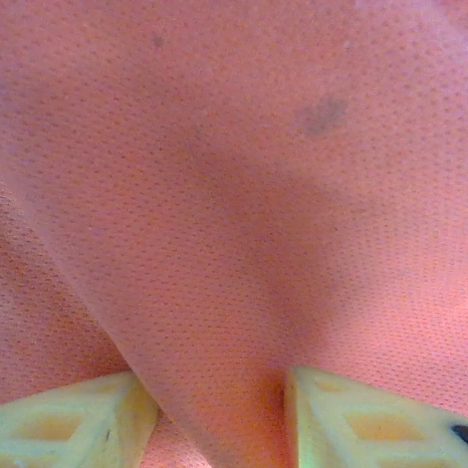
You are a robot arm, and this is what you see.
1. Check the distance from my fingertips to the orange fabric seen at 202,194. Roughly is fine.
Approximately 0.04 m.
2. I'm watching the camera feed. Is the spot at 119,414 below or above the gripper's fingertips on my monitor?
Below.
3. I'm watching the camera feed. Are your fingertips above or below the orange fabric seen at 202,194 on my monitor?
Below.
